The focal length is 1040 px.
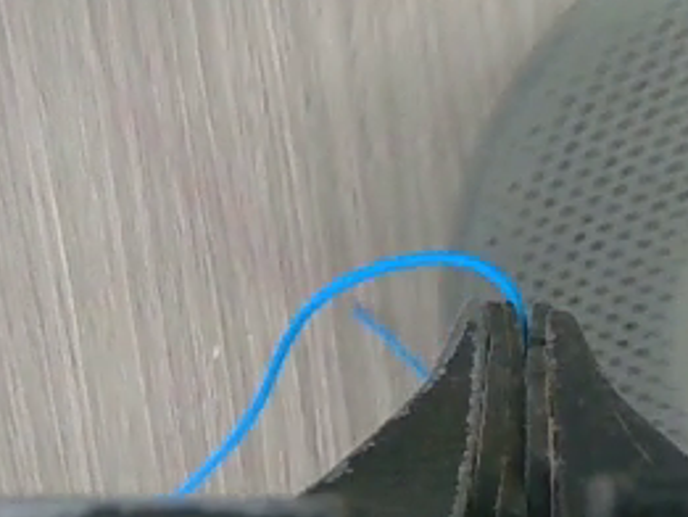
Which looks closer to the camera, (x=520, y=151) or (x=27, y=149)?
(x=520, y=151)

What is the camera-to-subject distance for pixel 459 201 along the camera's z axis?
240 mm

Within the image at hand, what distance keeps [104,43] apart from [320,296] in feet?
0.365

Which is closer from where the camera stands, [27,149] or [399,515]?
[399,515]

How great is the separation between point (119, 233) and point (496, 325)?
0.249m

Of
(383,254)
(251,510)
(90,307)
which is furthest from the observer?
(90,307)

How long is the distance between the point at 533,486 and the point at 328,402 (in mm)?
255

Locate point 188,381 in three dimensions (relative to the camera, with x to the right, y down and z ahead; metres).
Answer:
(-0.050, 0.040, 0.361)

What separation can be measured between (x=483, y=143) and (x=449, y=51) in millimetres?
77

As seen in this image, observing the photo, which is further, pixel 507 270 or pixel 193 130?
pixel 193 130

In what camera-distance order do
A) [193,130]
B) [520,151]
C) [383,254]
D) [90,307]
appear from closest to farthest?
[520,151] → [383,254] → [193,130] → [90,307]

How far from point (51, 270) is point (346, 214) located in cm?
11.3

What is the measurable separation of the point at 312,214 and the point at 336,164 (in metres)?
0.018

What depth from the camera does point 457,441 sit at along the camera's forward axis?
3.72 inches

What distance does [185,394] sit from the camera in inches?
14.25

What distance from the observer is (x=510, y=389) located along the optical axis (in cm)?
10.9

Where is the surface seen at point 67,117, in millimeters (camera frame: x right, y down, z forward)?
(-90, -48, 366)

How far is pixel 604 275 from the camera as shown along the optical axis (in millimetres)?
228

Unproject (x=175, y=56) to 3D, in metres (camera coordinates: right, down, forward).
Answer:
(-0.053, -0.065, 0.344)

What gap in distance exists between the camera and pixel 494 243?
0.780ft

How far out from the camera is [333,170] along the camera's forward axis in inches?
12.84

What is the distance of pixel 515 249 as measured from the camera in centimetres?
23.5

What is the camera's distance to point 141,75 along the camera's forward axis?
0.351 m
